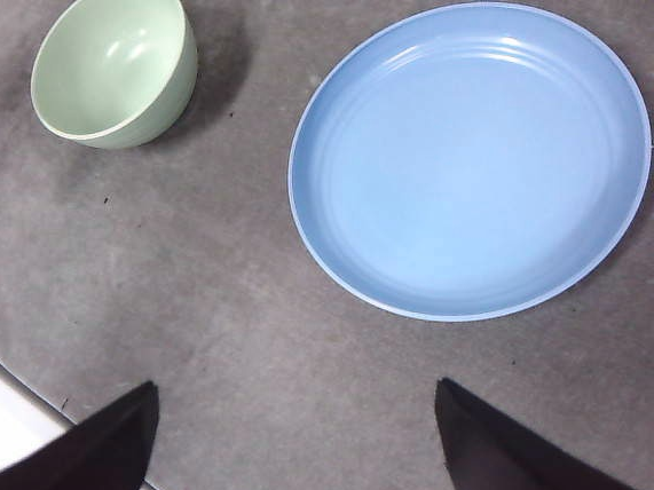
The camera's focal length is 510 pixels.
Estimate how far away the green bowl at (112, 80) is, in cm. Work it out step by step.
Real size ≈ 13.1 cm
Opposite edges: (32, 74), (195, 74)
Size in the image = 195 - 32 = 163 px
Distance from the camera = focal length × real size / size in the image = 510 × 13.1 / 163 = 41.0 cm
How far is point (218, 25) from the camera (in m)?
0.43
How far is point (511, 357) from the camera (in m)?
0.29
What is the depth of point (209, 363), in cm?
34.8
